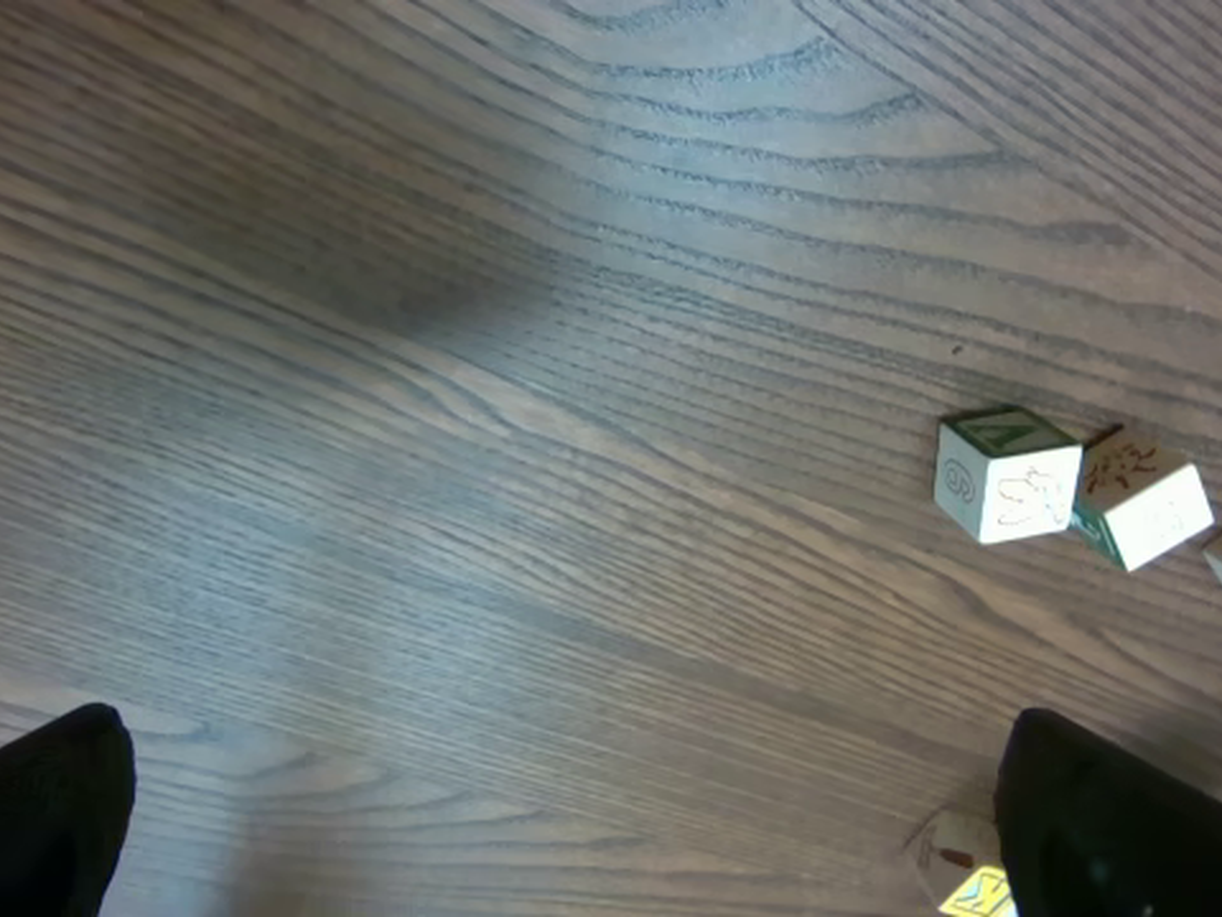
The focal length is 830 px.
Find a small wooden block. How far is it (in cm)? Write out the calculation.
Pixel: (1141, 513)
Opposite edges: (1102, 441), (1164, 549)
Apparent size = √((1164 − 1102)² + (549 − 441)²) = 125 px
Physical size ≈ 3.9 cm
Distance from the camera = focal length × physical size ÷ apparent size = 830 × 3.9 ÷ 125 = 25.9 cm
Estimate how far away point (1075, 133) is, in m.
0.235
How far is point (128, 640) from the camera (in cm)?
27.3
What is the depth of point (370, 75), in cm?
20.7
